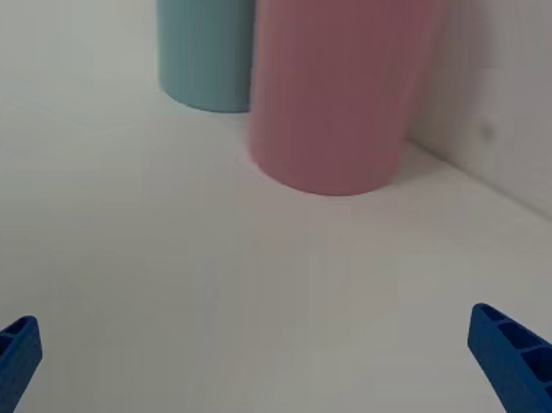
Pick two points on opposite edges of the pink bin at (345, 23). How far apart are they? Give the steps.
Physical span: about 14.6 cm
Edge pixels: (255, 41), (431, 49)
Span in the image = sqrt((431 - 255)^2 + (49 - 41)^2) = 176 px
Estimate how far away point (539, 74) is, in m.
0.479
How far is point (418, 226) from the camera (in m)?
0.489
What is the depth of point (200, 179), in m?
0.515
